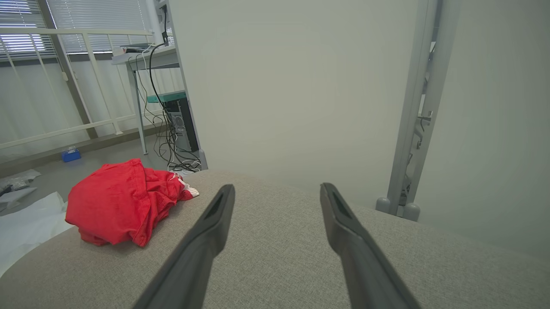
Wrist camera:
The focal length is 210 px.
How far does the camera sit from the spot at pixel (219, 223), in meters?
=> 0.081 m
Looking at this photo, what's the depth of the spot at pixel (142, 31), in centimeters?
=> 256.2 cm
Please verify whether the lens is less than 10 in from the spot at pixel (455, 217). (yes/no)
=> no
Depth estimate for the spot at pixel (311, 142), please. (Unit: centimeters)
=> 73.4 cm
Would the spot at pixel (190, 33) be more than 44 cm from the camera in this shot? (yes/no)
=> yes
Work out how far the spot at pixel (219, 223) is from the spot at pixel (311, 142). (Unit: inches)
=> 26.8 in
